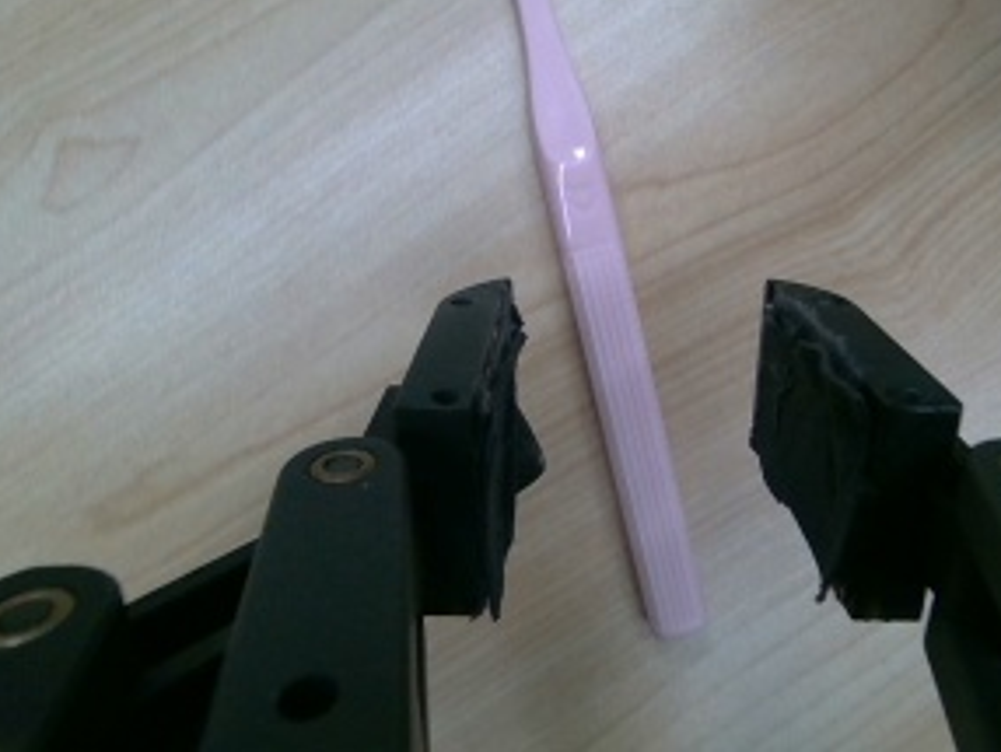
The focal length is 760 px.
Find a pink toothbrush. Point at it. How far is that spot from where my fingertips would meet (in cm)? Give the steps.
Where the fingertips would meet: at (631, 346), depth ≈ 11.2 cm
Pink toothbrush: at (610, 348), depth ≈ 15.3 cm
Ahead = object depth − fingertip depth = 15.3 − 11.2 = 4.1 cm
Right of the fingertips ≈ 0.0 cm
Down from the fingertips ≈ 0.1 cm
Distance = √(ahead² + right² + down²) = √(4.1² + 0.0² + 0.1²) = 4.1 cm
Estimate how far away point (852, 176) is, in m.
0.161
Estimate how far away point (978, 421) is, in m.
0.169
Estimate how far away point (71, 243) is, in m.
0.143
